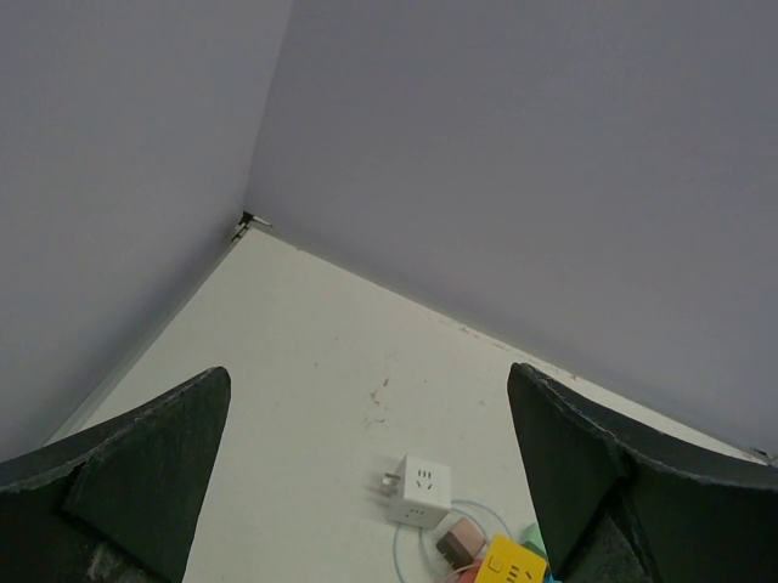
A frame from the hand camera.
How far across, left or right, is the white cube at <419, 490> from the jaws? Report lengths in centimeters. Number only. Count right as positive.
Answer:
+4
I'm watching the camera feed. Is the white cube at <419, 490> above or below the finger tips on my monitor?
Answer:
below
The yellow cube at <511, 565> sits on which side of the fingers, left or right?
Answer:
right
